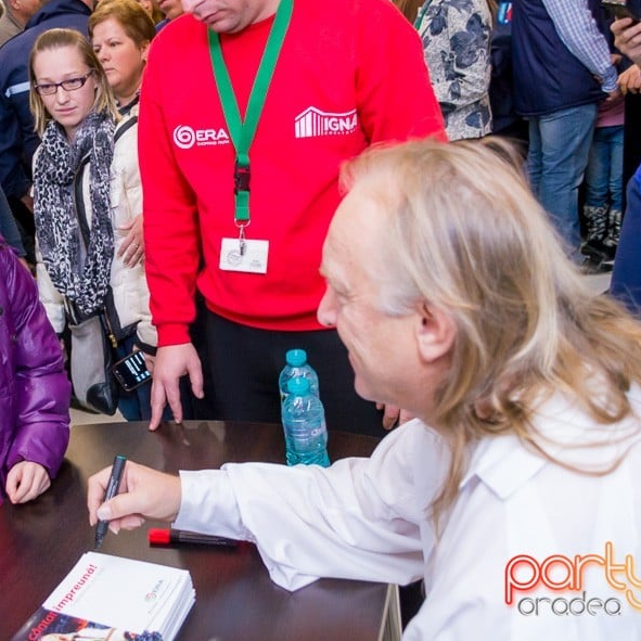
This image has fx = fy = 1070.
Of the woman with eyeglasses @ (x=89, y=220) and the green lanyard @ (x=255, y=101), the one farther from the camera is the woman with eyeglasses.
